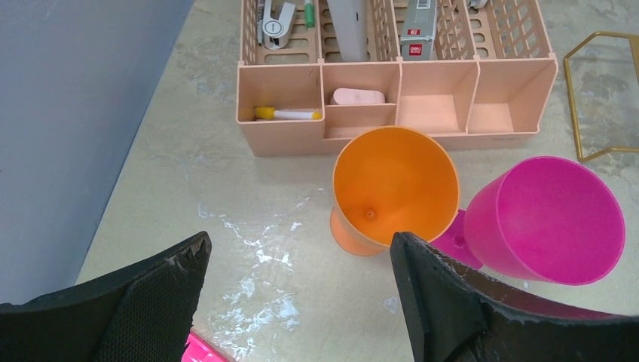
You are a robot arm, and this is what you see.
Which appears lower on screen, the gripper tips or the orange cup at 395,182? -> the gripper tips
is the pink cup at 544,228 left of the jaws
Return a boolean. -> false
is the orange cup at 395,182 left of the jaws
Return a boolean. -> false
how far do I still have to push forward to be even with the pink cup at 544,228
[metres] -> 0.065 metres
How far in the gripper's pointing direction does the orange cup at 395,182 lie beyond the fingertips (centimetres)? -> 10.8 centimetres
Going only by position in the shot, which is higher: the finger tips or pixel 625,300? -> the finger tips
